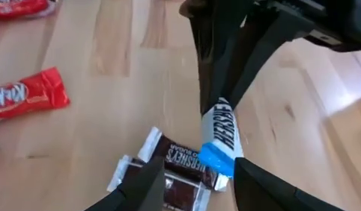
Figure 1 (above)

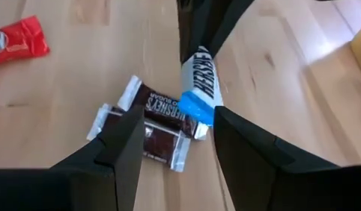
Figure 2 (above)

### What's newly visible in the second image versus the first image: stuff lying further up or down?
down

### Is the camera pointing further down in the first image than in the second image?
no

